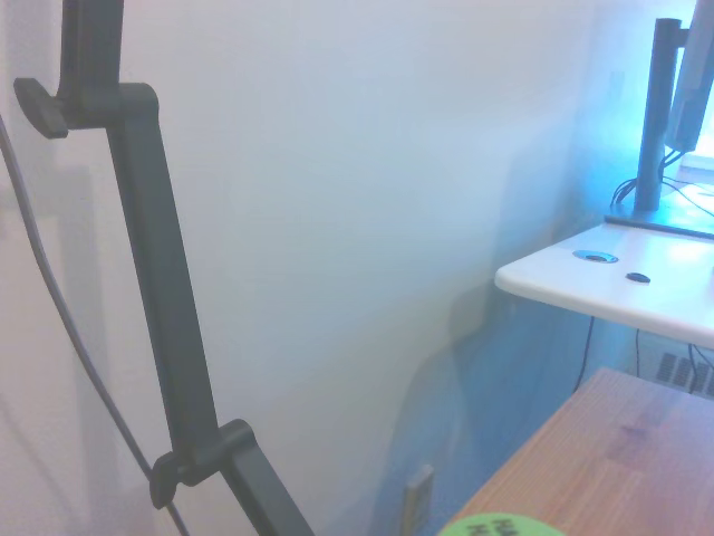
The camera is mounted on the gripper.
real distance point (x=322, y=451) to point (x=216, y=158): 16.2 inches
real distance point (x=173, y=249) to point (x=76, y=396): 7.6 inches
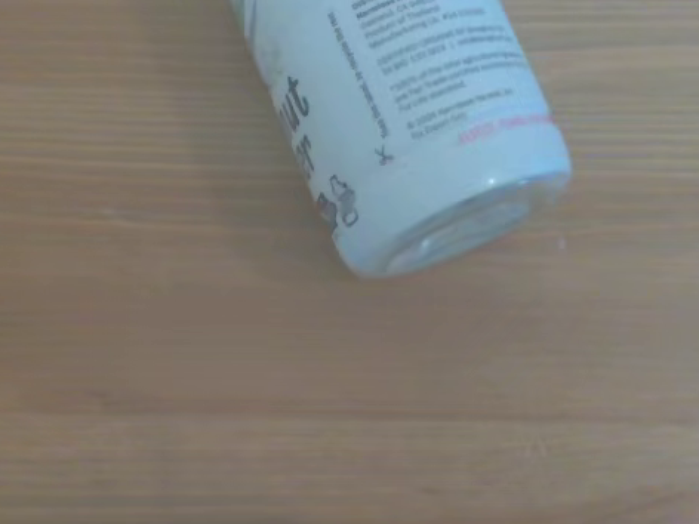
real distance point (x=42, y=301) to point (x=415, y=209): 4.4 inches
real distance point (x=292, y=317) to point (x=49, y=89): 3.8 inches
